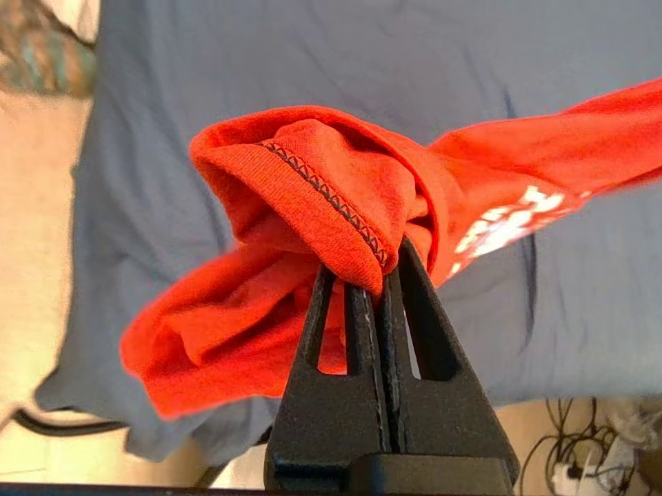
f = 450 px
The estimated depth of point 387,72 from the camera is 0.669 metres.
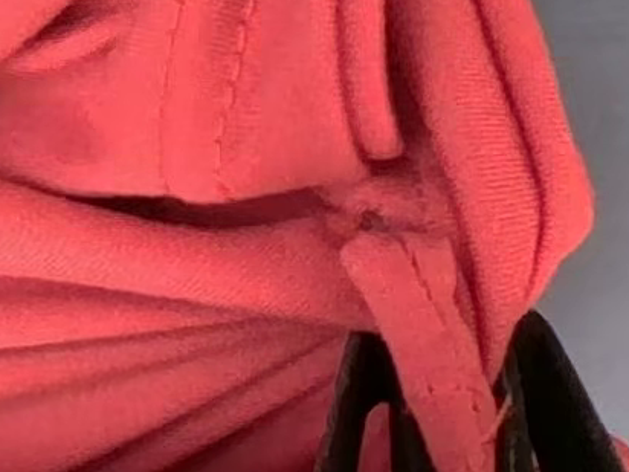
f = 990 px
The estimated depth of point 48,72 from the camera is 0.137 metres.
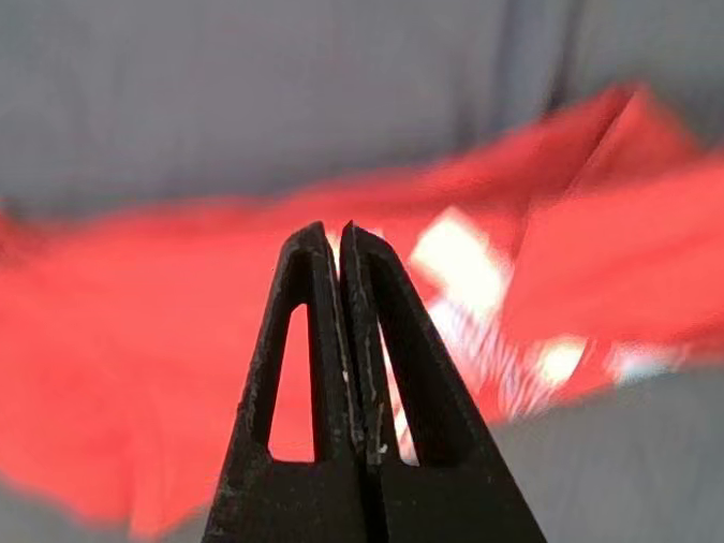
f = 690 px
The estimated depth of point 721,448 from the camera is 0.349 metres.
